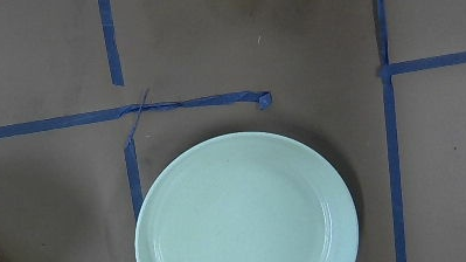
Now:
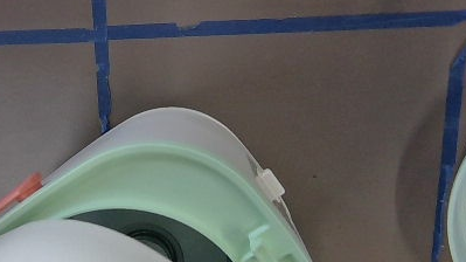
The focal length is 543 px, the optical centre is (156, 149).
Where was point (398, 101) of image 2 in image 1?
[93, 178]
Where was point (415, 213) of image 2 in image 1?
[126, 261]
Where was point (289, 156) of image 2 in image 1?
[20, 231]
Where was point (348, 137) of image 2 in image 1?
[62, 210]
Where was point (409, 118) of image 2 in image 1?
[103, 190]
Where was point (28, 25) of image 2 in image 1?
out of view
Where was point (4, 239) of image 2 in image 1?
out of view
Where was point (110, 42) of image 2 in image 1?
out of view
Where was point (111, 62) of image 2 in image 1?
out of view
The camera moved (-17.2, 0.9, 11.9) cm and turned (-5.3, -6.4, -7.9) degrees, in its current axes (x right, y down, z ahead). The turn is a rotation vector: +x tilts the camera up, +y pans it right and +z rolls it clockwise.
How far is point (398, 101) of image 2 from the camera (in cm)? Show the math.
Same point in image 1: (93, 178)
Lens distortion: small
Corrected for the turn = (93, 178) rotated by (5.3, 6.4, 7.9) degrees = (154, 123)
Shift in x = 154 - 398 = -244 px
Pixels from centre = 154 - 156 = -2 px
Depth = (focal length · move right - pixels from centre · move ahead) / shift = (543 · (-17.2) - (-2) · 11.9) / (-244) = (-9339.6 - (-23.8)) / (-244) = -9315.8 / (-244) = 38.2 cm
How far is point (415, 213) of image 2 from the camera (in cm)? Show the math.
Same point in image 1: (126, 261)
Lens distortion: small
Corrected for the turn = (126, 261) rotated by (5.3, 6.4, 7.9) degrees = (175, 209)
Shift in x = 175 - 415 = -240 px
Pixels from centre = 175 - 156 = 19 px
Depth = (focal length · move right - pixels from centre · move ahead) / shift = (543 · (-17.2) - 19 · 11.9) / (-240) = (-9339.6 - 226.1) / (-240) = -9565.7 / (-240) = 39.9 cm
